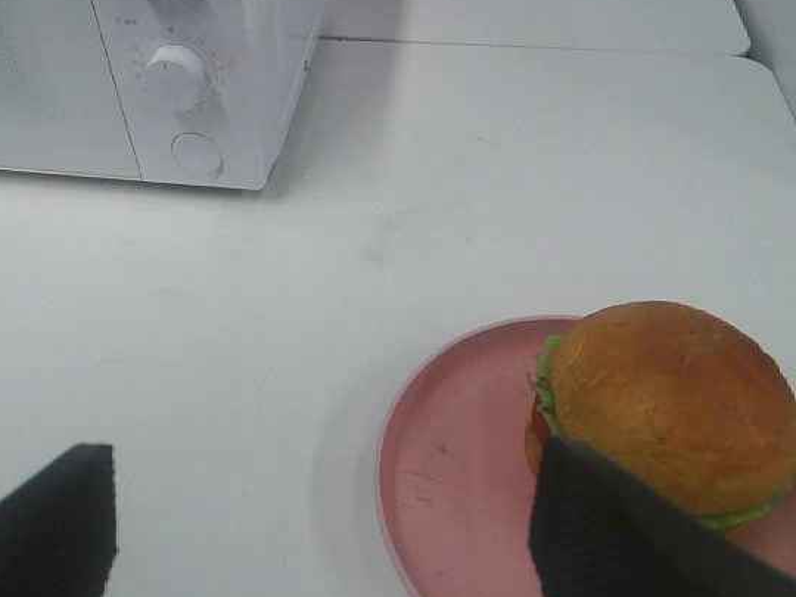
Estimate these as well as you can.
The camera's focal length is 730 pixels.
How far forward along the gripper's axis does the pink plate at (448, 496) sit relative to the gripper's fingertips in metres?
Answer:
0.220
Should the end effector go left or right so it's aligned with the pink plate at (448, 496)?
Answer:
right
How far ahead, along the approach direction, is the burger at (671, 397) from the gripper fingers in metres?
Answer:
0.156
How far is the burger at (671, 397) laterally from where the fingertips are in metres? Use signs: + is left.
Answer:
-0.140
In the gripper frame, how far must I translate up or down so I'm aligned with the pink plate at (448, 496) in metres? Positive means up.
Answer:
-0.158
